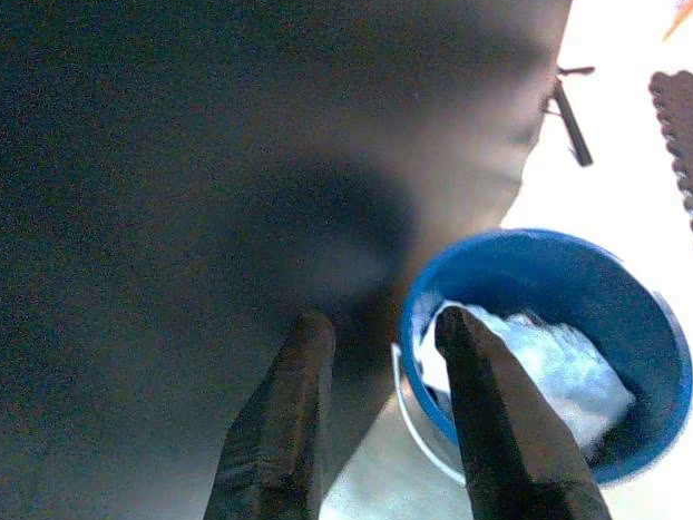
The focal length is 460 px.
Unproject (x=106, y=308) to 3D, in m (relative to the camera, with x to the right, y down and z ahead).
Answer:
(-0.105, 0.021, 0.200)

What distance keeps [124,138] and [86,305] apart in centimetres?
7.2

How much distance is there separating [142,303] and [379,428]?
55.7cm

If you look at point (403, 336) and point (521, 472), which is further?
point (403, 336)

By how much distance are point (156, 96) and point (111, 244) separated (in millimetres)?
63

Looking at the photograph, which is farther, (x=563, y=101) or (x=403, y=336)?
(x=563, y=101)

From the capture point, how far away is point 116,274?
0.646 feet

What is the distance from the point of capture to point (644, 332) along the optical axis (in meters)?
0.505

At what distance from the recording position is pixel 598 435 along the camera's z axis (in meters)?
0.512

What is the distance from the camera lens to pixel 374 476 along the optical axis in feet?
2.165

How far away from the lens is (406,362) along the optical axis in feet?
1.565

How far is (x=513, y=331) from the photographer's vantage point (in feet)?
1.960

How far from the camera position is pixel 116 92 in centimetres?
16.4

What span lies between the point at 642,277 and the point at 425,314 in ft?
0.808

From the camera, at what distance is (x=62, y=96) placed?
0.492ft

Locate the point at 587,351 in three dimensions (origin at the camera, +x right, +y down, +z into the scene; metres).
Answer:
(0.321, 0.121, 0.595)

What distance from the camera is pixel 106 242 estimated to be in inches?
7.35

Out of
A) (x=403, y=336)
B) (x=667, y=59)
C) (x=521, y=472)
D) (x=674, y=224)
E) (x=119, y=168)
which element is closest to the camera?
(x=521, y=472)

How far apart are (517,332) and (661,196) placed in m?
0.527

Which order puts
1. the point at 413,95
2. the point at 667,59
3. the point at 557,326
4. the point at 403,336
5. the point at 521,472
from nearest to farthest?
the point at 521,472, the point at 413,95, the point at 403,336, the point at 557,326, the point at 667,59

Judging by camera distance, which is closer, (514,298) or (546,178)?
(514,298)

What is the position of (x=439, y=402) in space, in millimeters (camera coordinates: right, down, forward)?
(117, 178, 566)

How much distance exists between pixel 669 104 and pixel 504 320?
739 mm
